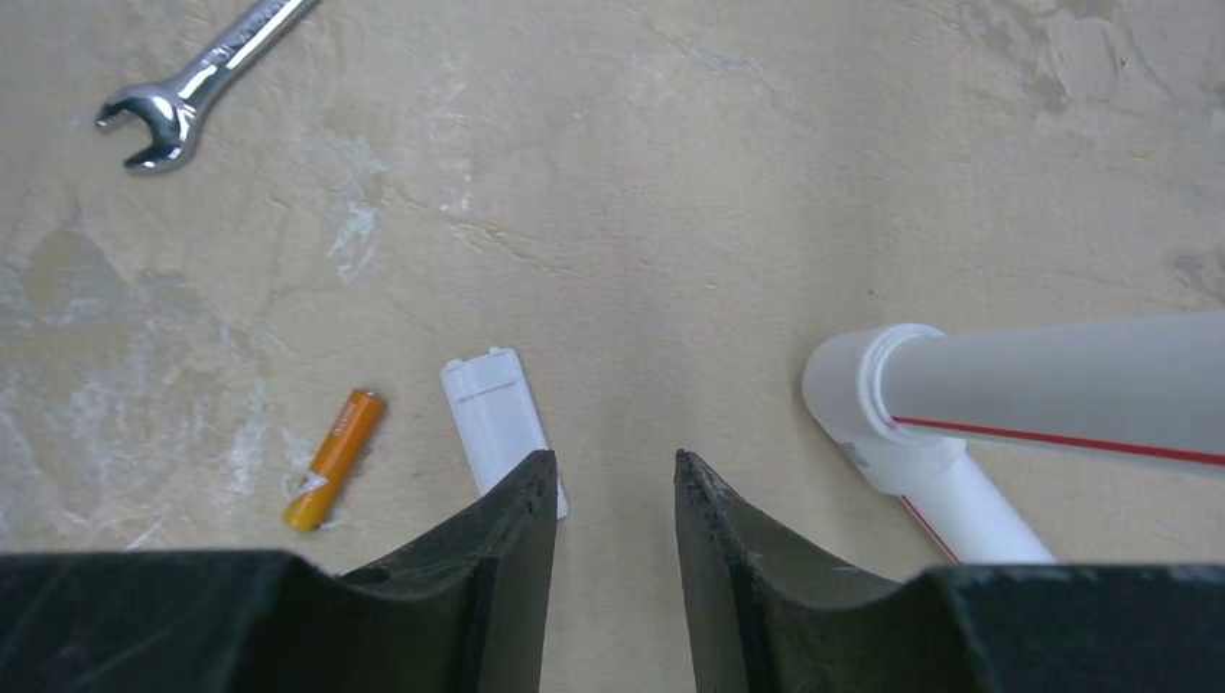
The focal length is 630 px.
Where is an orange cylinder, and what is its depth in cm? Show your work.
Location: (350, 432)
Edges: (297, 528), (372, 393)
Size in pixels = √((372 − 297)² + (528 − 393)²) = 154 px
Real size ≈ 4.3 cm
Distance = focal length × real size ÷ size in pixels = 630 × 4.3 ÷ 154 = 17.6 cm
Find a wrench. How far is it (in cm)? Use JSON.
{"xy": [172, 101], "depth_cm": 18.2}
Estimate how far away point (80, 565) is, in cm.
3.3
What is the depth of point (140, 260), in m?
0.181
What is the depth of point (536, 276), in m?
0.200
